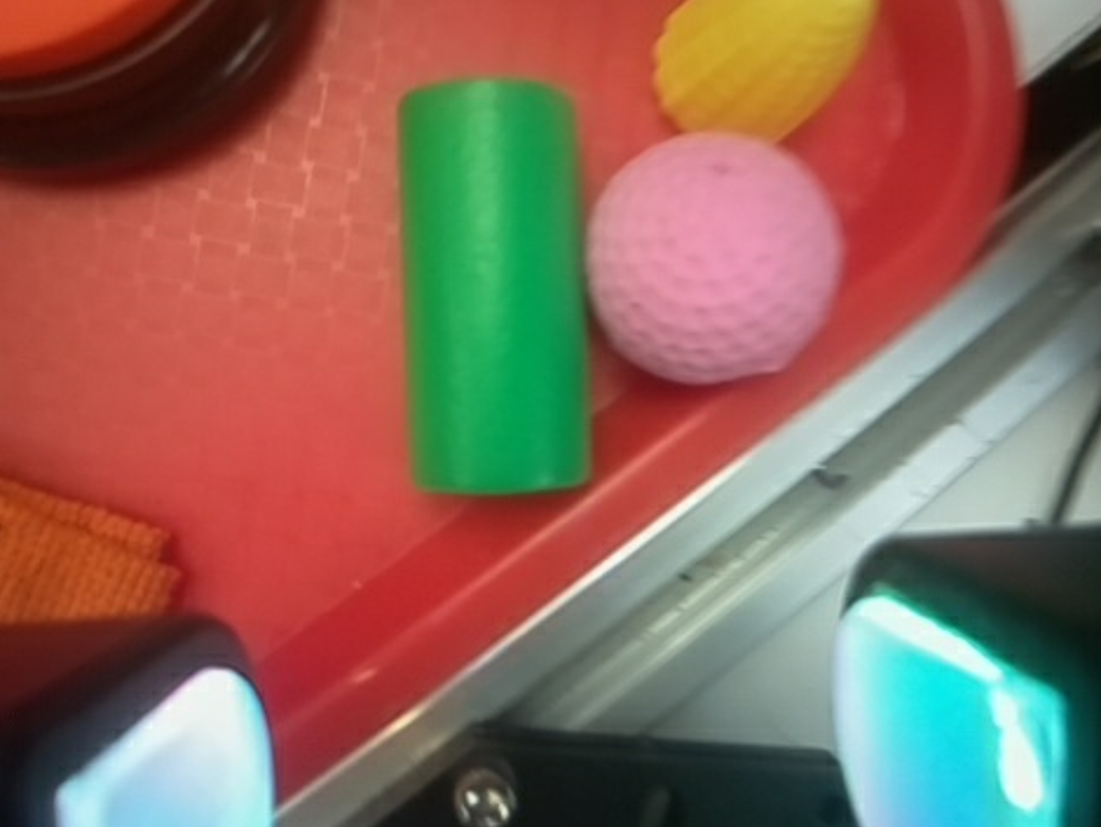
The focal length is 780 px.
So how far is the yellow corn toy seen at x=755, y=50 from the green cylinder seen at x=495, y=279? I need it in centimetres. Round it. 6cm
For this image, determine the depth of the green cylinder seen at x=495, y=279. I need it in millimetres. 114mm
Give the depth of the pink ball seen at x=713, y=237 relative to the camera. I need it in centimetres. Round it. 11cm
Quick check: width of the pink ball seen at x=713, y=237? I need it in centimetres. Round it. 4cm
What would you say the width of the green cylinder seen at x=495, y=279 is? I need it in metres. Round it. 0.03m
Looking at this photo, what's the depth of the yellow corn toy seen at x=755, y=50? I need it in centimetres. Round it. 12cm
